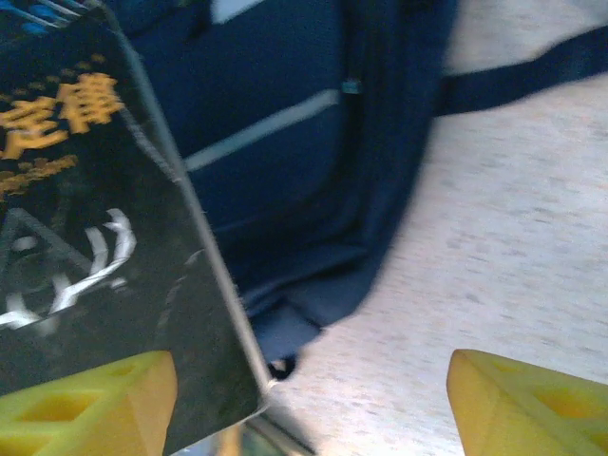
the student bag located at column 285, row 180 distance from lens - 22.9cm
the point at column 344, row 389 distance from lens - 26.2cm
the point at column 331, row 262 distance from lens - 21.9cm
